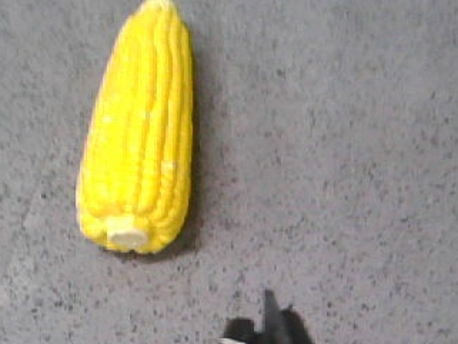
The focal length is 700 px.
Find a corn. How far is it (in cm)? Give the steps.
Pixel: (136, 164)
Endpoints: (94, 115), (191, 129)
Apparent span = √((191 − 94)² + (129 − 115)²) = 98 px
Physical span ≈ 4.7 cm
Depth = focal length × physical span ÷ apparent span = 700 × 4.7 ÷ 98 = 33.6 cm
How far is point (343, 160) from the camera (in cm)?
37.0
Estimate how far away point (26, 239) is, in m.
0.343
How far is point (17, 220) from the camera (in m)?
0.350
